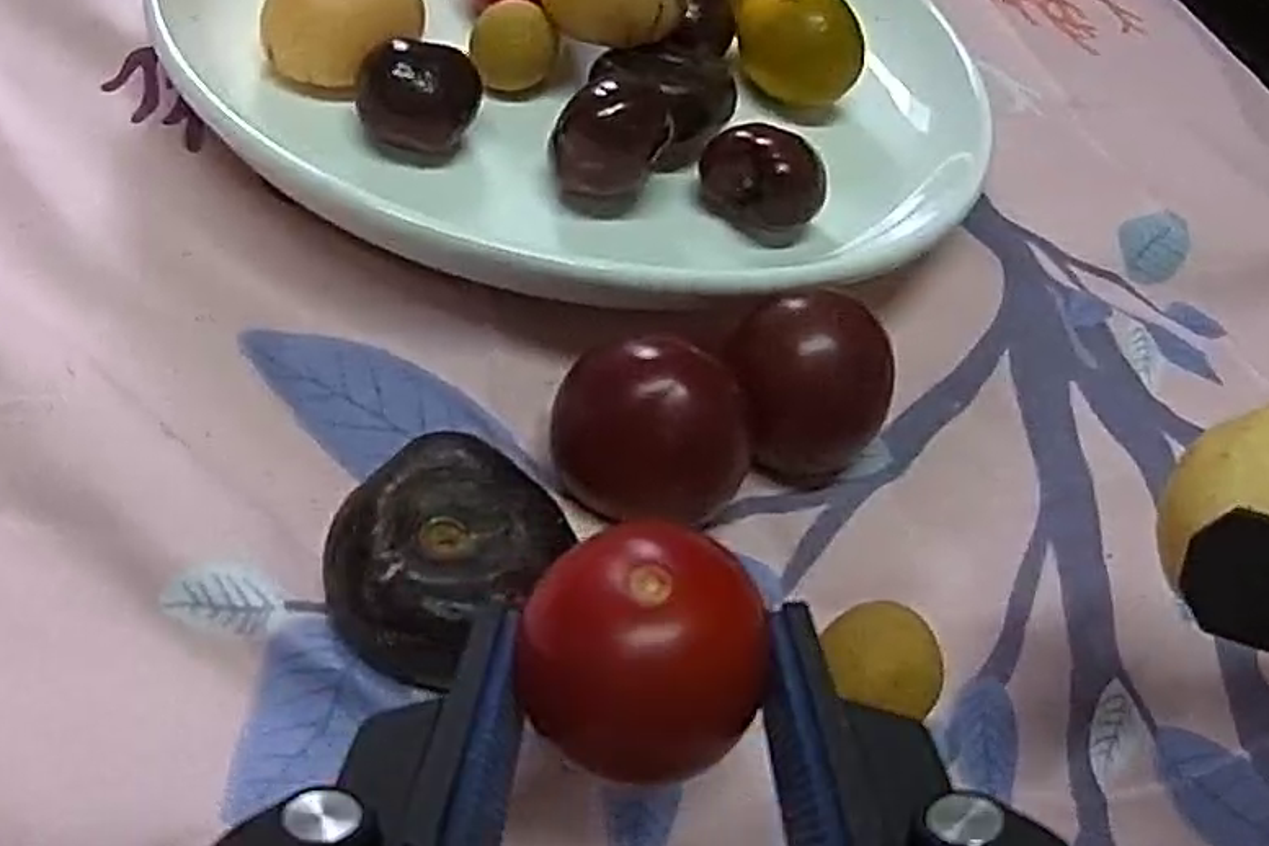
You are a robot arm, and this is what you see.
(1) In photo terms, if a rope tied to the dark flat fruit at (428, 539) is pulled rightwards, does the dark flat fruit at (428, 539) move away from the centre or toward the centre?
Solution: toward the centre
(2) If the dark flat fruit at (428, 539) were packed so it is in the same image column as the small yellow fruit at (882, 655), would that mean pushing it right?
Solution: yes
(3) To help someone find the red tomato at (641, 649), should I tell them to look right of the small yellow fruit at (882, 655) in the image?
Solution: no
